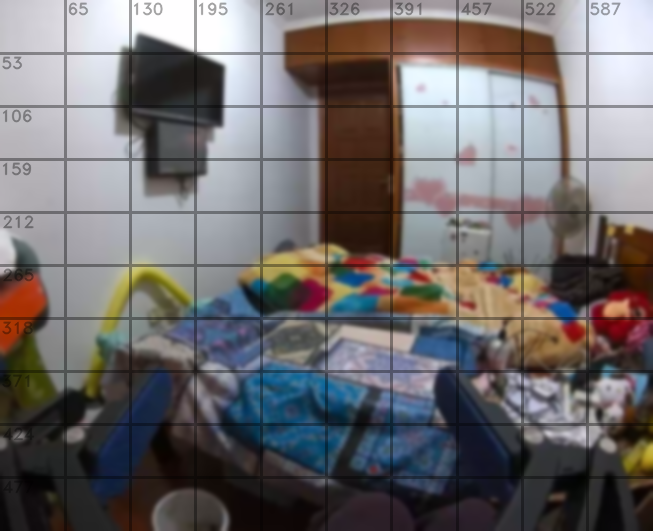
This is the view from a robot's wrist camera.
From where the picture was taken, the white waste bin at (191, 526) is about 55.2 centimetres away.
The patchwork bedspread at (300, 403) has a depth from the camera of 58.7 centimetres.
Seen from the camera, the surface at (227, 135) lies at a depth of 188.1 centimetres.
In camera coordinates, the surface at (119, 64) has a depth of 98.5 centimetres.
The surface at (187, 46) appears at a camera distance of 136.0 centimetres.
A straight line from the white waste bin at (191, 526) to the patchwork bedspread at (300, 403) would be 51.0 centimetres long.
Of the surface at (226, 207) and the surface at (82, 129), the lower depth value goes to the surface at (82, 129).
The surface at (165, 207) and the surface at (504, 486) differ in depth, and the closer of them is the surface at (504, 486).
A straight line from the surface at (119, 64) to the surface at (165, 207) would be 81.2 centimetres long.
